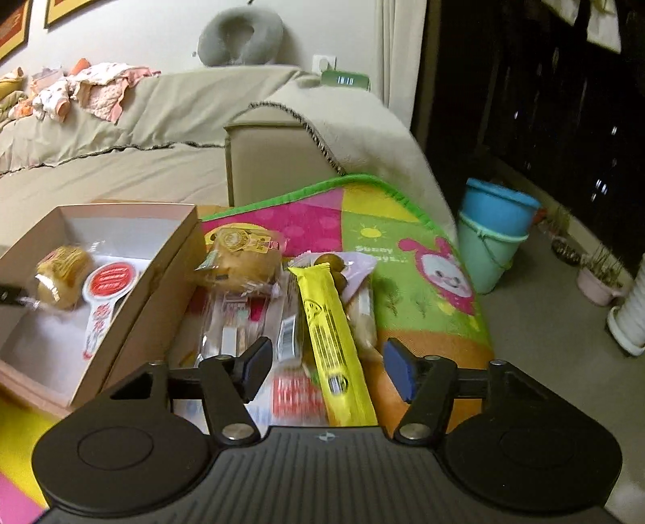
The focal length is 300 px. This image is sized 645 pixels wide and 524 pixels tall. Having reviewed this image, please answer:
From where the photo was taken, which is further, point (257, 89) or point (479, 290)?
point (479, 290)

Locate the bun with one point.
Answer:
(63, 274)

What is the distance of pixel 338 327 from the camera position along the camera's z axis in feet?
0.602

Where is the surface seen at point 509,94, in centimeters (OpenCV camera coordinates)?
(191.5, -185.3, 230.0)

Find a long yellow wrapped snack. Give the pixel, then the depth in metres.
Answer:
(335, 335), 0.179 metres

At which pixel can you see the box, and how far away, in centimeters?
(161,278), 18.9 centimeters

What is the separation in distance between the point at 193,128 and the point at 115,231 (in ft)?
2.565

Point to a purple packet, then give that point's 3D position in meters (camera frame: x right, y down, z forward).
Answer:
(355,266), at (0.024, -0.004, 0.247)

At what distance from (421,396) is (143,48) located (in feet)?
4.705

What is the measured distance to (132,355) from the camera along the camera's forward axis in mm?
147

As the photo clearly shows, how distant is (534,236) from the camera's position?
1.638 m

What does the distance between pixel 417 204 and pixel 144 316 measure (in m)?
0.341

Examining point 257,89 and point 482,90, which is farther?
point 257,89

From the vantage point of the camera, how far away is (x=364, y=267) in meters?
0.245

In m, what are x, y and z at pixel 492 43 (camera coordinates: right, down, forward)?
(0.421, -0.579, 0.507)

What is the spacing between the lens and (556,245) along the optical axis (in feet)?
4.887

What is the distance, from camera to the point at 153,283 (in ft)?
0.584

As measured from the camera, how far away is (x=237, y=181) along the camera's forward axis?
0.375 m

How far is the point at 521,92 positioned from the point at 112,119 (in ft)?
10.766

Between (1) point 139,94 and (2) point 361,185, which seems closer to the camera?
(2) point 361,185

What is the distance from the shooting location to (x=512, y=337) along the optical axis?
940 mm

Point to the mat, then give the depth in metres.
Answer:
[427,258], 0.326 metres
